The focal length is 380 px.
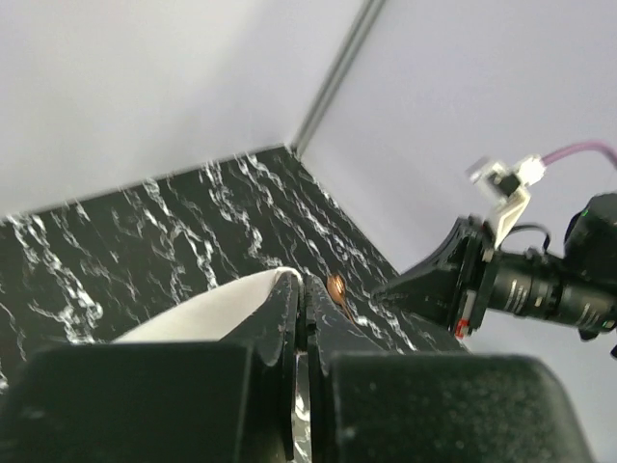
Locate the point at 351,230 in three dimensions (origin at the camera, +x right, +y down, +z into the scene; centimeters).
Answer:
(9.9, -1.2, 89.9)

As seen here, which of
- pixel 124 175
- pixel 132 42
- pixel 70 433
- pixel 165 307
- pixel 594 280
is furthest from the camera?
pixel 124 175

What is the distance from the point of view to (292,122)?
924mm

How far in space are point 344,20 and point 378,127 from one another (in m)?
0.226

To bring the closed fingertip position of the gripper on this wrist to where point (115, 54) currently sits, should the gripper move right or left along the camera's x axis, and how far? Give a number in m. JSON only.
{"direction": "left", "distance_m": 0.253}

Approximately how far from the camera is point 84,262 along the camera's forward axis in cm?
59.2

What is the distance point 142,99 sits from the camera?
1.885 feet

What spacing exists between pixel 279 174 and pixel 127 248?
39.7cm

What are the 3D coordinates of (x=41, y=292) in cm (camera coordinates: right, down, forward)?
(-39.0, 8.4, 54.2)

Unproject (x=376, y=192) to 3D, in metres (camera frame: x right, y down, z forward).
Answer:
(0.159, -0.102, 0.900)

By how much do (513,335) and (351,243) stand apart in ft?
1.298

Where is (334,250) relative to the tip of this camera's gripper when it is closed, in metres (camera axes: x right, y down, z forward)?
(0.055, 0.014, 0.687)

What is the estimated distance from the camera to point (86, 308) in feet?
1.823

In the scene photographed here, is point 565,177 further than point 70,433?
Yes

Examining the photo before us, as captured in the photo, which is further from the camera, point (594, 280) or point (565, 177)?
point (565, 177)

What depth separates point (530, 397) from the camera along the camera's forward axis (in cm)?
3.1

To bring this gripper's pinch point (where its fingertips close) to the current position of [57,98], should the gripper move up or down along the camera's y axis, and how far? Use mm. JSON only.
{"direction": "up", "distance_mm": 196}

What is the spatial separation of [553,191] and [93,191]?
0.808 meters

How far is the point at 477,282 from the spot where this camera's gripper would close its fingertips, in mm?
238

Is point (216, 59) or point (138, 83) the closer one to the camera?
point (138, 83)

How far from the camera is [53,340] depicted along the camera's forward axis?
0.514 metres

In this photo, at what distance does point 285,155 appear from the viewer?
95.8 cm

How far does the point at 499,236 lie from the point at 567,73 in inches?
17.04

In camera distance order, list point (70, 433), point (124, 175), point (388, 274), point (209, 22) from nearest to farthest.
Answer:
point (70, 433) → point (209, 22) → point (124, 175) → point (388, 274)

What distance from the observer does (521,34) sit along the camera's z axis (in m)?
0.602

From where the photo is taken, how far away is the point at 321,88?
88.2 centimetres

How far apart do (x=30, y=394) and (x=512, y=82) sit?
0.758 meters
